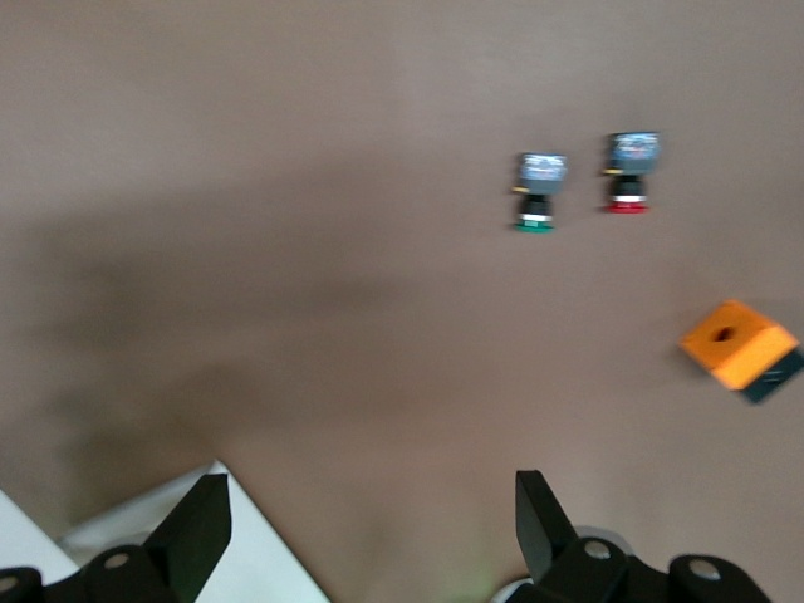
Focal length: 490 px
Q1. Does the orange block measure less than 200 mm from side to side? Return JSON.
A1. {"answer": true}

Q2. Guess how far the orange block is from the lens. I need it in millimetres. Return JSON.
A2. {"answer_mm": 486}

